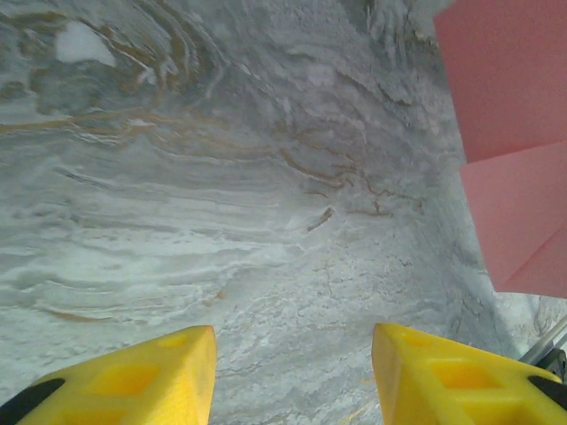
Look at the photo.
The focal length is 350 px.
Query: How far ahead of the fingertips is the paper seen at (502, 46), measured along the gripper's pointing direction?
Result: about 6.5 in
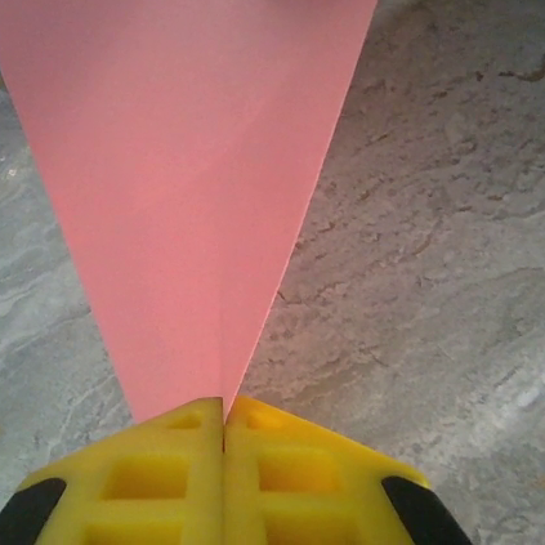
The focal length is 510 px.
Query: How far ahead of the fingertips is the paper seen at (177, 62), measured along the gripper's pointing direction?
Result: about 2.3 in
